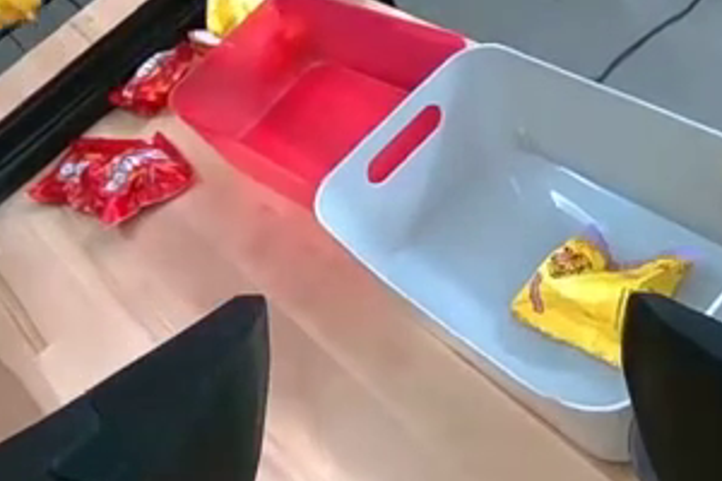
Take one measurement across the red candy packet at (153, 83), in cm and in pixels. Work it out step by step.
Physical size ≈ 7.6 cm
Edge pixels: (127, 108), (194, 46)
Size in the image = √((194 − 127)² + (108 − 46)²) = 91 px
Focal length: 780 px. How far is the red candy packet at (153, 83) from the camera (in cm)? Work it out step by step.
Distance = focal length × physical size / size in the image = 780 × 7.6 / 91 = 65.1 cm
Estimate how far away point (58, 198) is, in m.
0.61
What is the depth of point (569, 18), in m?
1.78
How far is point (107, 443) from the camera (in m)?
0.06
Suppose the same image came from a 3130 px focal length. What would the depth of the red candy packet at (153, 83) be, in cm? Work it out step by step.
Distance = focal length × physical size / size in the image = 3130 × 7.6 / 91 = 261.4 cm
